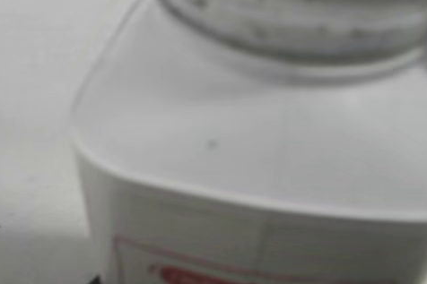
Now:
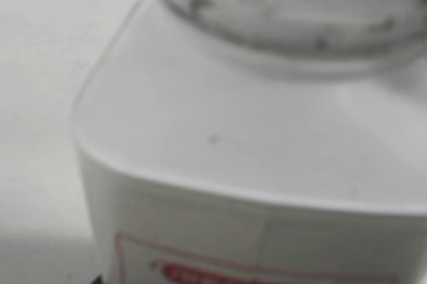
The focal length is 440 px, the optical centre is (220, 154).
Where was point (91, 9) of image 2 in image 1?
[105, 11]
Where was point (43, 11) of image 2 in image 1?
[58, 13]
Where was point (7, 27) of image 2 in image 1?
[23, 29]
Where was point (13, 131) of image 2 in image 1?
[30, 132]
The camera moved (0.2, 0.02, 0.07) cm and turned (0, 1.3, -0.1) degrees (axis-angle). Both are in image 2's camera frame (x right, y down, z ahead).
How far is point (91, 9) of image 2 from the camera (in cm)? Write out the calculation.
Same point in image 1: (105, 11)
Lens distortion: small
Without the rotation = (105, 11) rotated by (0, -1.3, 0.1) degrees = (95, 10)
Disparity in x = 95 - 91 = 4 px, too small to triangulate
Depth: about 26.7 cm
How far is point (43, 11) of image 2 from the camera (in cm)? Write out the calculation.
Same point in image 1: (58, 13)
Lens distortion: small
Without the rotation = (58, 13) rotated by (0, -1.3, 0.1) degrees = (47, 11)
Disparity in x = 47 - 43 = 4 px, too small to triangulate
Depth: about 25.7 cm
